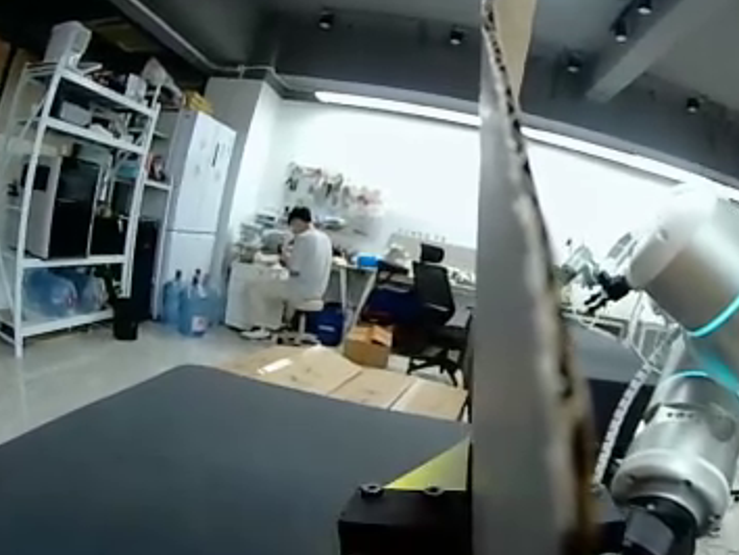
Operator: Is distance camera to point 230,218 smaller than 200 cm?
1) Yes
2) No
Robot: 2) No
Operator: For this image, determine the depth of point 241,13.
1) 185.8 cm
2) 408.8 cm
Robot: 2) 408.8 cm
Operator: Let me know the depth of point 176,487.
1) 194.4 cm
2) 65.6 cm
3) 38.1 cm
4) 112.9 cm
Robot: 3) 38.1 cm
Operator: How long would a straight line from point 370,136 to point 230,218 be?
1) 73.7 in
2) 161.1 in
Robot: 1) 73.7 in
